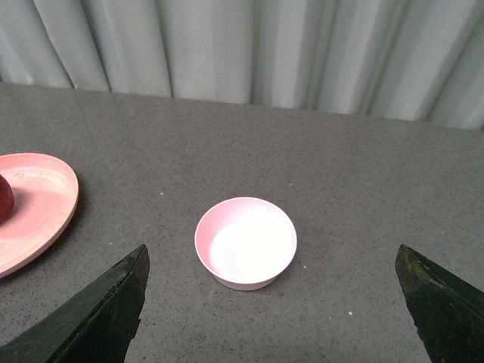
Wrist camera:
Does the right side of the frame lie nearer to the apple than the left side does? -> no
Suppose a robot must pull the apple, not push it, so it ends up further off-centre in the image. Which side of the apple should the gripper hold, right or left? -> left
